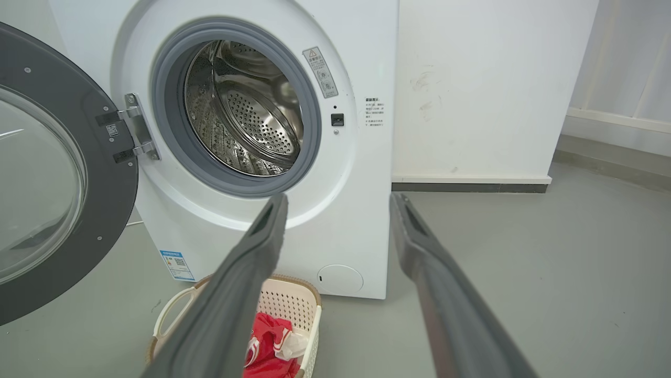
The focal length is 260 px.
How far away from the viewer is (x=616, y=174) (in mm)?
1131

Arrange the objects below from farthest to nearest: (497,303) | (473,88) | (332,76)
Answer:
1. (473,88)
2. (497,303)
3. (332,76)

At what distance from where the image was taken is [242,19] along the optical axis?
0.41 meters

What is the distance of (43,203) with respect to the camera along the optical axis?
0.40 metres

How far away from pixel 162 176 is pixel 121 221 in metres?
0.12

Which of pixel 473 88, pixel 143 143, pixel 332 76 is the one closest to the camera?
pixel 332 76

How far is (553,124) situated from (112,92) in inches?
51.92

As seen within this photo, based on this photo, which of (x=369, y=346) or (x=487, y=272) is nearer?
(x=369, y=346)

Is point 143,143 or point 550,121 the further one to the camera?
point 550,121

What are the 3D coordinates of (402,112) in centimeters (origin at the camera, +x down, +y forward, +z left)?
(-28.0, 97.9, -26.3)

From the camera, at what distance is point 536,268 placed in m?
0.73

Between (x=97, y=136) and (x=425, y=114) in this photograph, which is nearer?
(x=97, y=136)

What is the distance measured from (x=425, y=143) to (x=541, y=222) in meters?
0.49

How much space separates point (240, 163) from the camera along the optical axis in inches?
31.40

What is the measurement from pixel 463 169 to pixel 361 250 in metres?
0.70

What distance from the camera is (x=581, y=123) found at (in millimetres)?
1313

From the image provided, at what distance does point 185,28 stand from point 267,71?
14.78 inches

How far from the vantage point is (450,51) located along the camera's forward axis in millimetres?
866

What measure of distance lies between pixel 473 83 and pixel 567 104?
351 mm

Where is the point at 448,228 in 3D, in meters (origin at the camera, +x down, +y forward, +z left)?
(0.150, 0.921, -0.415)

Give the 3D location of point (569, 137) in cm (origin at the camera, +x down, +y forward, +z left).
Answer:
(-26.3, 137.2, -129.8)

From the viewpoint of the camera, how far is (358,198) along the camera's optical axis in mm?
511

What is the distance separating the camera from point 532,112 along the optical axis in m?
0.92
